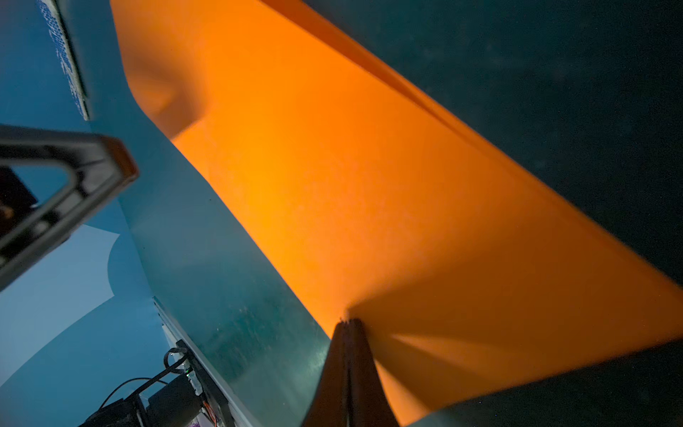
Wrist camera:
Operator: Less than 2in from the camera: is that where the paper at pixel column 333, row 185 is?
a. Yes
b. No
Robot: b. No
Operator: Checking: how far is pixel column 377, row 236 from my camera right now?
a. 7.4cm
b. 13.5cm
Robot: a. 7.4cm
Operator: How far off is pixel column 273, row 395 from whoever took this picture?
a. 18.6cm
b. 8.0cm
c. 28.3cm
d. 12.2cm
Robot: a. 18.6cm
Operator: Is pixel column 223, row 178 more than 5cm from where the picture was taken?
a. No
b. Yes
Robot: b. Yes
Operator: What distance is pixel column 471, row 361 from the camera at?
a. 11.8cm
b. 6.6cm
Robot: b. 6.6cm
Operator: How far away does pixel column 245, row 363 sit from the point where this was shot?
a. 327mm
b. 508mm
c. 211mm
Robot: c. 211mm
